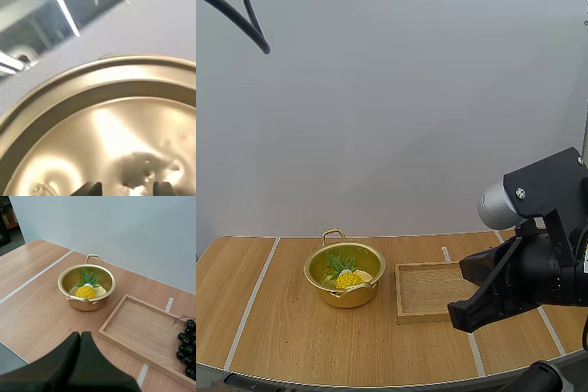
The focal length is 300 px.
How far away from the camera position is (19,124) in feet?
0.493

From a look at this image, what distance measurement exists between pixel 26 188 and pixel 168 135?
0.241 ft

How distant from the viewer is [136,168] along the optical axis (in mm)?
139

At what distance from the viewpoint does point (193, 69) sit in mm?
137

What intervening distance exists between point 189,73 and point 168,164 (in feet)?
0.148

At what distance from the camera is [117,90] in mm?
148

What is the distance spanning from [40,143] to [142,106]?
0.178 ft

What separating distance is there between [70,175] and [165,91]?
0.062 m

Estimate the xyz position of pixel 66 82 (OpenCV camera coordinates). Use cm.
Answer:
(-1.4, -0.7, 15.0)

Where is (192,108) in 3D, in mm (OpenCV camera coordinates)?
(46, 5, 140)

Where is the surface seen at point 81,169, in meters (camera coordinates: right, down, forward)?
(-0.007, 0.035, 0.146)

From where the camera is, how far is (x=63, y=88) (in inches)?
5.92

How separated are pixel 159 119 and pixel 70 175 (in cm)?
5.2

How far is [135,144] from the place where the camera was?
142mm

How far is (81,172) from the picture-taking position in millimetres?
145

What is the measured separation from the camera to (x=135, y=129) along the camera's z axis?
0.474 feet

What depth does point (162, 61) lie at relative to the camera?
141 millimetres
